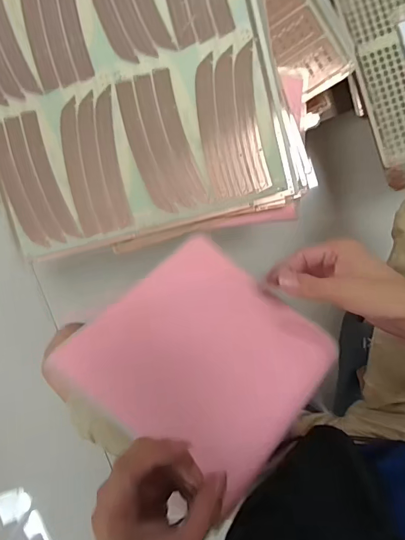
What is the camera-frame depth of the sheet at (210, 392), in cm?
40.5
